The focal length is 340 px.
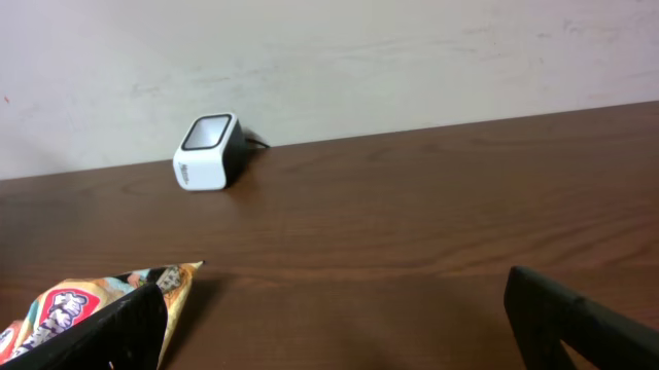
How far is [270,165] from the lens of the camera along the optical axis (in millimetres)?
564

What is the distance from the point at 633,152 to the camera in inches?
16.28

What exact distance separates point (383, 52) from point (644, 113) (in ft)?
1.307

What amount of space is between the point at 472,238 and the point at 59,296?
0.362 metres

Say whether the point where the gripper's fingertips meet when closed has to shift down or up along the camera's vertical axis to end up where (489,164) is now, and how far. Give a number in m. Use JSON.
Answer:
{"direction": "up", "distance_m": 0.060}

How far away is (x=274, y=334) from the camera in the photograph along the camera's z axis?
0.935 ft

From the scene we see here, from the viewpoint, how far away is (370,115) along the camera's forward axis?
58.3 cm

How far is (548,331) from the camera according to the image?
77 mm

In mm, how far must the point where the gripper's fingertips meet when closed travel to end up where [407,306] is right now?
214

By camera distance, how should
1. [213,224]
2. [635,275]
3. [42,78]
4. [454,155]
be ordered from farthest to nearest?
[42,78]
[454,155]
[213,224]
[635,275]

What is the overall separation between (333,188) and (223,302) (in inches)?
8.29

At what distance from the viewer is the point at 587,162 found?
16.24 inches

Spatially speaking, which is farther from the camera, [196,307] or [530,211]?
[530,211]

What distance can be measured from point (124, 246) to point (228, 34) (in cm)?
35.6

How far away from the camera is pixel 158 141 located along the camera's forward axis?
0.654 meters

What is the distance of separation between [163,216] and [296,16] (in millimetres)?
361

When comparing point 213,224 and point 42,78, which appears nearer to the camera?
point 213,224

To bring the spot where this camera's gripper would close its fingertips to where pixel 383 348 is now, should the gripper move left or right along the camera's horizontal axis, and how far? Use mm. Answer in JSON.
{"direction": "right", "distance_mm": 44}

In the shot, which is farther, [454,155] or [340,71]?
[340,71]

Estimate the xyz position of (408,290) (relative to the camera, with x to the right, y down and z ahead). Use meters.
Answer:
(0.073, 0.096, 0.299)

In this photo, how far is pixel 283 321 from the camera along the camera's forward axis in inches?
11.60

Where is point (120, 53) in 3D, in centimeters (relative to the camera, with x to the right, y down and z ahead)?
(-35.5, -22.5, 57.2)

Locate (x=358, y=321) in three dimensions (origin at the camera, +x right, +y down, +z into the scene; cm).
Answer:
(2.7, 11.6, 28.1)

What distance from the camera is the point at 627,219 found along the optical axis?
321mm

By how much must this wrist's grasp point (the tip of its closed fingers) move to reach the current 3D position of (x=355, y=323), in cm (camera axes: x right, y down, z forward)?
(2.5, 8.3, 18.5)

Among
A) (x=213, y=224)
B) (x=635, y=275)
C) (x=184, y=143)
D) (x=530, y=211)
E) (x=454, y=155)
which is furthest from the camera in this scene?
(x=184, y=143)

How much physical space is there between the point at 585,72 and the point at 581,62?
19 millimetres
